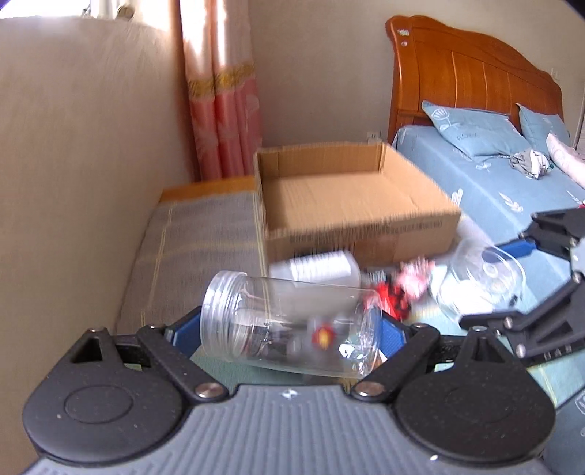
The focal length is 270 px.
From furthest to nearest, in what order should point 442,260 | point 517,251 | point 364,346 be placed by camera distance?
point 442,260 → point 517,251 → point 364,346

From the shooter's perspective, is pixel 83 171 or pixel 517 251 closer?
pixel 517 251

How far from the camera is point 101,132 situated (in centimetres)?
26.7

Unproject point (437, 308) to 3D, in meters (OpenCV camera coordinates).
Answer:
(0.176, 0.076, 0.285)

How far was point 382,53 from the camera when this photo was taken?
112.5cm

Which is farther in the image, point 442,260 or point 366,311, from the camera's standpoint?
point 442,260

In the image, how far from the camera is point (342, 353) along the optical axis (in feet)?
0.398

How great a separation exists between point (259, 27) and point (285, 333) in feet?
4.601

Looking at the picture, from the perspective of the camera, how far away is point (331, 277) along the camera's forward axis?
25.1 centimetres

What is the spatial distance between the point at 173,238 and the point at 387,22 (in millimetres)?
1461

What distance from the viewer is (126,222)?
0.344m

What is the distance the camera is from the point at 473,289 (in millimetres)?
176

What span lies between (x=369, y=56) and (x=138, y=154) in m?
1.307

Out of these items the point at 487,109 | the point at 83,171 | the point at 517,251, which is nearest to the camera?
the point at 517,251

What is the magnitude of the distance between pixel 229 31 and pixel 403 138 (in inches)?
38.50

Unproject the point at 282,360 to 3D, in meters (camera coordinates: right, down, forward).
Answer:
(-0.004, 0.056, 0.123)

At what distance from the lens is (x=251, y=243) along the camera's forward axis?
14.95 inches

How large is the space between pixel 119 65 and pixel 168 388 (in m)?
0.447

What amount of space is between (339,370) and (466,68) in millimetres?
1711

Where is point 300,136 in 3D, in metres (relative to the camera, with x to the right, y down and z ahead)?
(0.059, -0.592, 1.408)

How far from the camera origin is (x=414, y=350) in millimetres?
77

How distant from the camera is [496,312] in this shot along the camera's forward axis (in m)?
0.152

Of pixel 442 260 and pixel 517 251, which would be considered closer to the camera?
pixel 517 251
